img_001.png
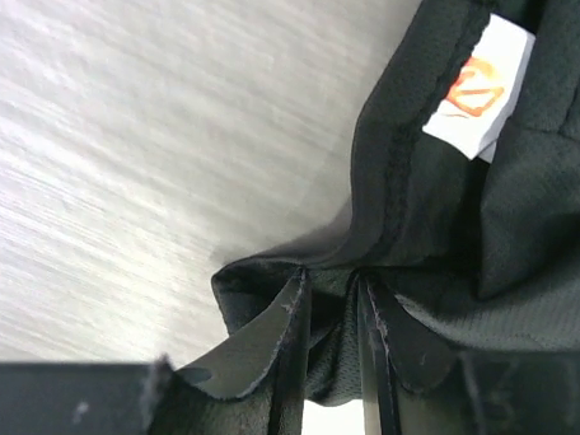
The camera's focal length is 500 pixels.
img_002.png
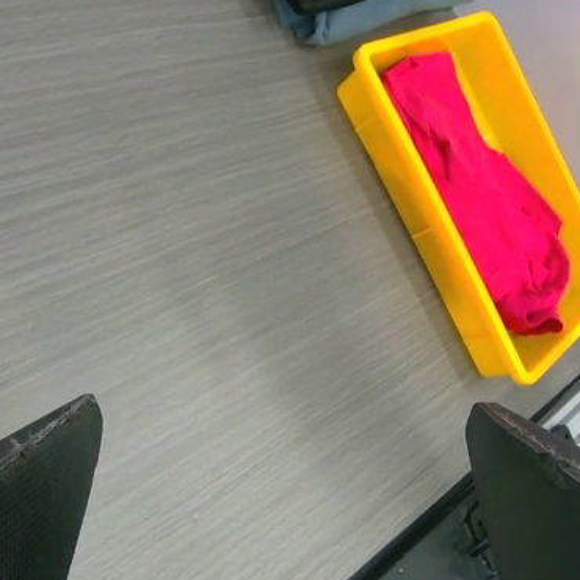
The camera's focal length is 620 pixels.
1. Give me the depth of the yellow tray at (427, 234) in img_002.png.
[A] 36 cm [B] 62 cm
B
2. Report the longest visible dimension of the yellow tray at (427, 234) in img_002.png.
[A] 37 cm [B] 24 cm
A
